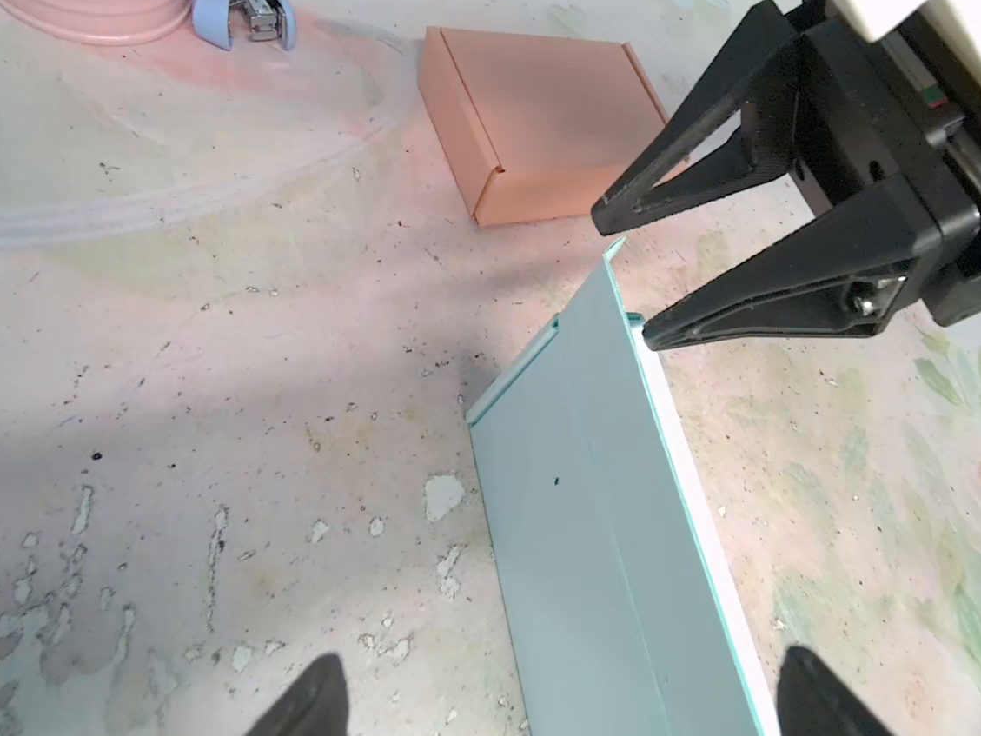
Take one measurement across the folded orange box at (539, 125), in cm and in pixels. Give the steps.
Physical size ~ 12.1 cm
Edge pixels: (531, 222), (547, 36)
Apparent size = sqrt((547 - 531)**2 + (222 - 36)**2) = 187 px
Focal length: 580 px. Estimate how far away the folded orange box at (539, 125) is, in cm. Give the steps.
Depth = focal length * physical size / apparent size = 580 * 12.1 / 187 = 37.5 cm
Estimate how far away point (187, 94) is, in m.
0.308
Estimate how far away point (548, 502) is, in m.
0.228
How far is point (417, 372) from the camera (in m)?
0.297
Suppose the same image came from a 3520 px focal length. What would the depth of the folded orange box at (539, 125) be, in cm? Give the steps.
Depth = focal length * physical size / apparent size = 3520 * 12.1 / 187 = 227.8 cm
